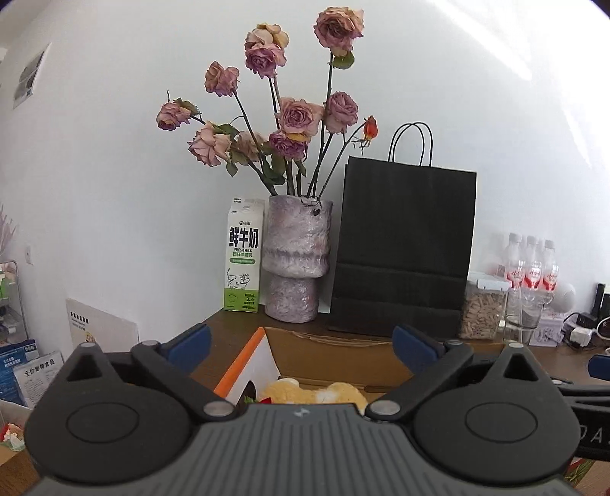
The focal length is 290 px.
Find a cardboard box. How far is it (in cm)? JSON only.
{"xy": [274, 353], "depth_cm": 33.2}
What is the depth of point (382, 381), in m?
0.323
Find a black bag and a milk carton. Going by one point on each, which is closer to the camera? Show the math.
Black bag: at (407, 219), depth ≈ 49.1 cm
Milk carton: at (244, 229), depth ≈ 55.5 cm
Compare the depths: 49.1 < 55.5
Closer: black bag
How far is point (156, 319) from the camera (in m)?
0.734
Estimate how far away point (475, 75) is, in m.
0.506
